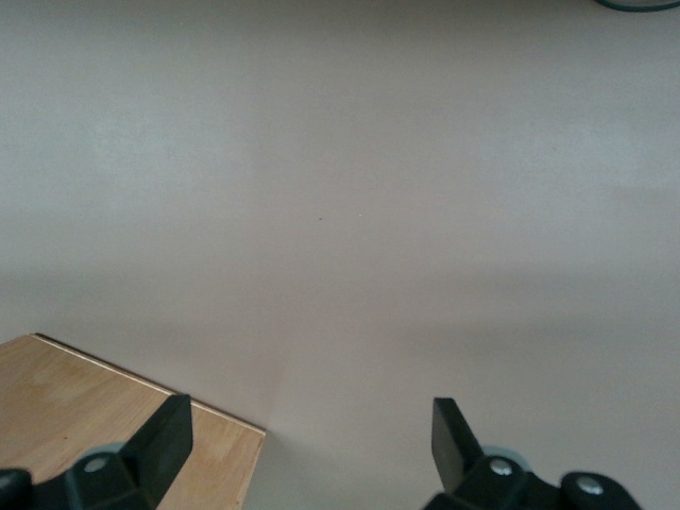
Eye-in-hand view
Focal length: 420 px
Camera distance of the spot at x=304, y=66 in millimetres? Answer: 521 millimeters
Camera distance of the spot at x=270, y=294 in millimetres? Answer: 592 millimeters
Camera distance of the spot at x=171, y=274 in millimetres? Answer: 594 millimeters
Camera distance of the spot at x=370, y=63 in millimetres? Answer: 518 millimeters
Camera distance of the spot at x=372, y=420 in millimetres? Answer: 635 millimeters
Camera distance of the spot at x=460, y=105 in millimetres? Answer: 525 millimeters
